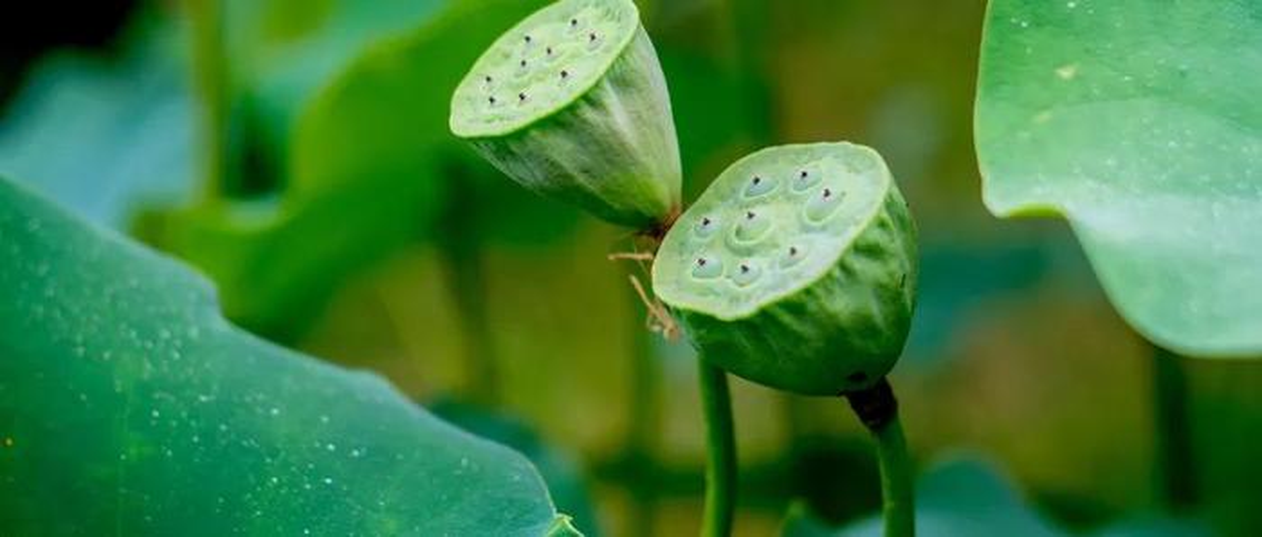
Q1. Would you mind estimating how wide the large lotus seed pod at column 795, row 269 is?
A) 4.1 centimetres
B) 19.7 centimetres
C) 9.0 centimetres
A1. C) 9.0 centimetres

